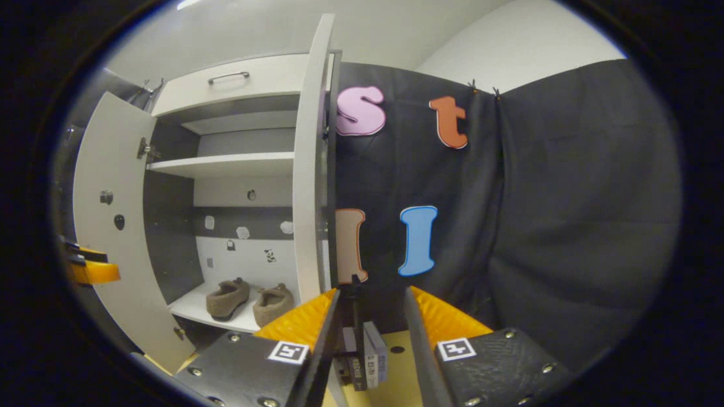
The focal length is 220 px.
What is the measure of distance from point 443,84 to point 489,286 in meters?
1.070

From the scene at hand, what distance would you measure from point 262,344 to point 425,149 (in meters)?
0.769

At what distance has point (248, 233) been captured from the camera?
618mm

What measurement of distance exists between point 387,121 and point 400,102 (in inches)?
4.57

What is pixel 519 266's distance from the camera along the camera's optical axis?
629mm

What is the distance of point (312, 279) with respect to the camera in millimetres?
135

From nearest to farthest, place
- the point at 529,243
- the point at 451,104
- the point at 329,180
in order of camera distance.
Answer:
the point at 329,180 → the point at 529,243 → the point at 451,104

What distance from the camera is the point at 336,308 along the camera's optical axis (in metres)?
0.119

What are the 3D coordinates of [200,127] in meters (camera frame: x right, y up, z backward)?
(-0.524, 0.278, -0.494)

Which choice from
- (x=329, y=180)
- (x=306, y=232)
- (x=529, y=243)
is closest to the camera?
(x=306, y=232)

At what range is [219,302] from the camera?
1.289 ft

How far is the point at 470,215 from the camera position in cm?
73.3

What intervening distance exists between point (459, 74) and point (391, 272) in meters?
1.570

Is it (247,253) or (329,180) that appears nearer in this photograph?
(329,180)

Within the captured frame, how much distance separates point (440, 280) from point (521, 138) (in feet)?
2.443

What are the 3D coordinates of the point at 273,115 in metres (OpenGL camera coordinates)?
(-0.248, 0.275, -0.504)

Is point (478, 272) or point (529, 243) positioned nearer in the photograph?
point (529, 243)

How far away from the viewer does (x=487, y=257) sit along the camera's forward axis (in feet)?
2.546

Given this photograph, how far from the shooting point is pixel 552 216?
0.507 m

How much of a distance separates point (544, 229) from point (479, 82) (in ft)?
3.599

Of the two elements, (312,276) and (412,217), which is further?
(412,217)

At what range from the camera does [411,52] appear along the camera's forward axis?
58.45 inches

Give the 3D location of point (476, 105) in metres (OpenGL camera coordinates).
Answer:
(0.497, 0.489, -0.733)
